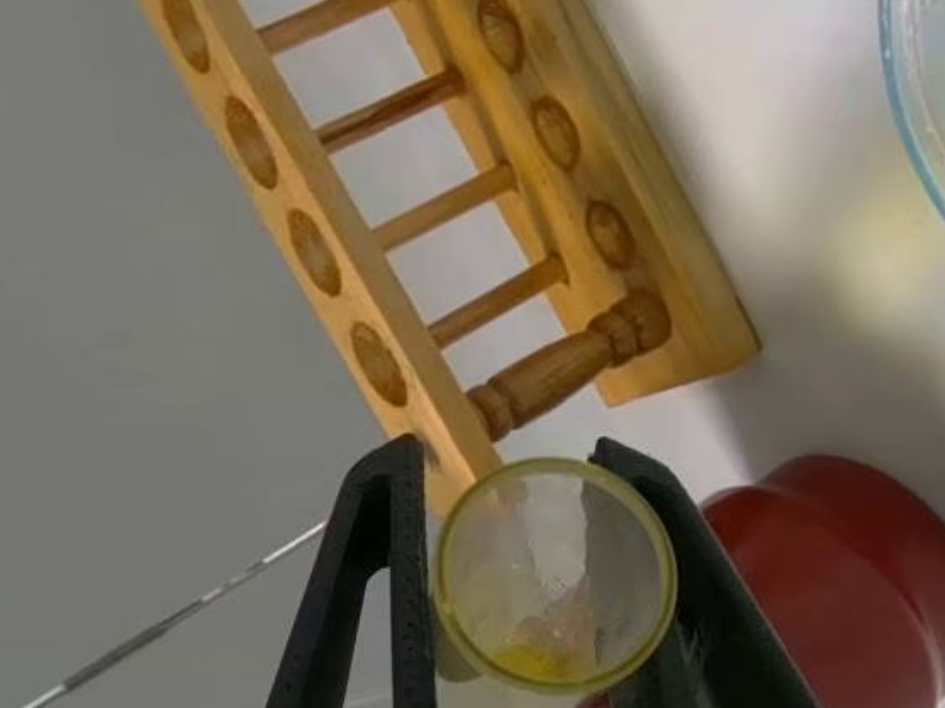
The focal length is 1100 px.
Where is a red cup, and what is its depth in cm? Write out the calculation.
Location: (849, 559)
Edges: (790, 462), (937, 702)
Span in the image = sqrt((937 - 790)^2 + (702 - 462)^2) = 281 px
Physical span ≈ 6.7 cm
Distance = focal length * physical span / span in the image = 1100 * 6.7 / 281 = 26.2 cm
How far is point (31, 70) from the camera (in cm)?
42.9
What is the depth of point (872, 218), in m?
0.226
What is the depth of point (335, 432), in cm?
46.5
